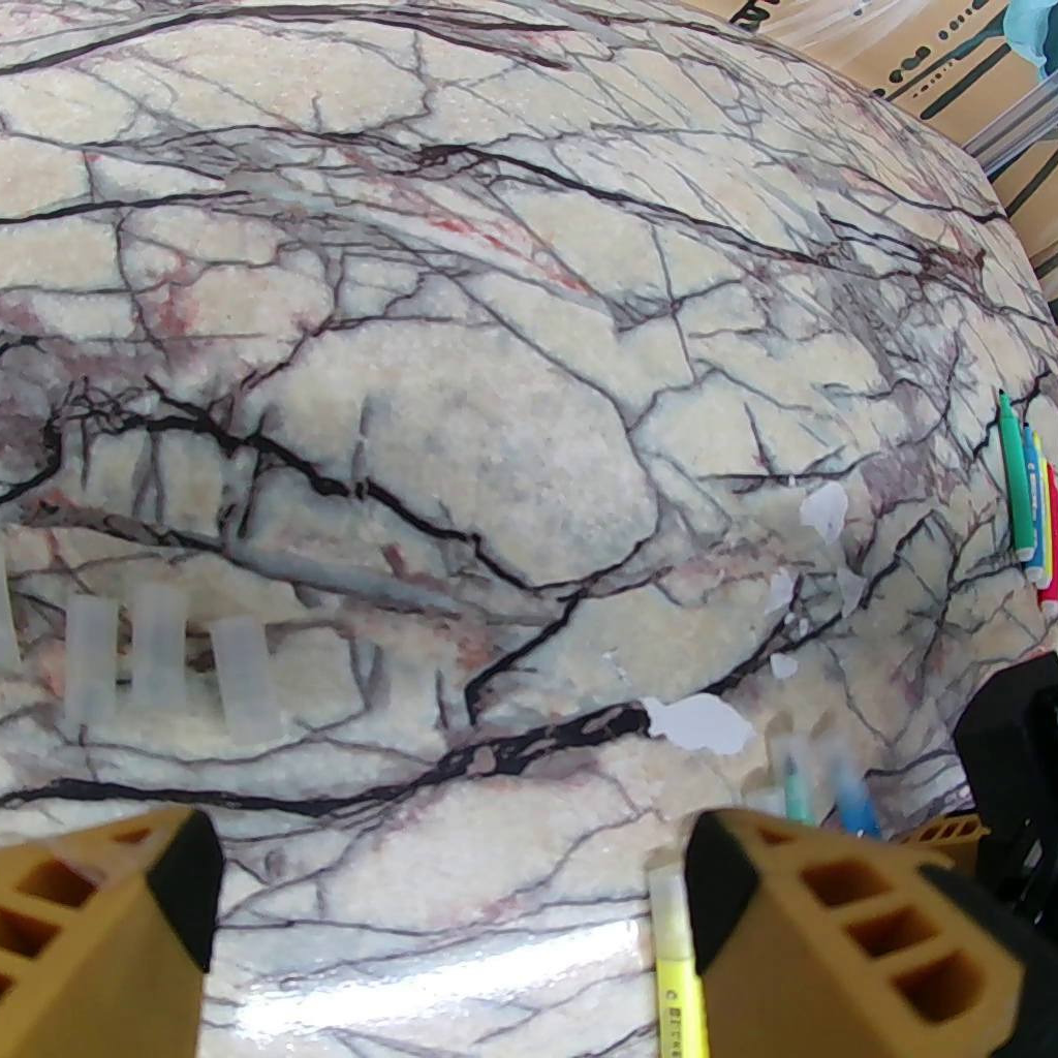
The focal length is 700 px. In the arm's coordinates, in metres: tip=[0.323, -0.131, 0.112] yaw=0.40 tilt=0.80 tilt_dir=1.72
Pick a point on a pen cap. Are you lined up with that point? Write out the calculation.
Pen cap: pixel (661, 879)
Where the gripper would land if it went straight down: (332, 770)
Gap right in the picture ≈ 0.109 m
Gap up in the picture ≈ -0.046 m
Picture right, in the arm's axes = (cos(yaw), sin(yaw)) = (cos(0.40), sin(0.40)) = (0.921, 0.389)
Picture up, in the arm's axes = (-sin(yaw), cos(yaw)) = (-0.389, 0.921)
Move = gap right · picture right + gap up · picture up = 0.109 · (0.921, 0.389) + (-0.046) · (-0.389, 0.921) = (0.118, 0.000) m
New position = tip + move = (0.323, -0.131) + (0.118, 0.000) = (0.441, -0.131) m
Length of the move = √(0.118² + 0.000²) = 0.118 m
Lined up (within 0.02 m)? 0.118 ≥ 0.02, so no
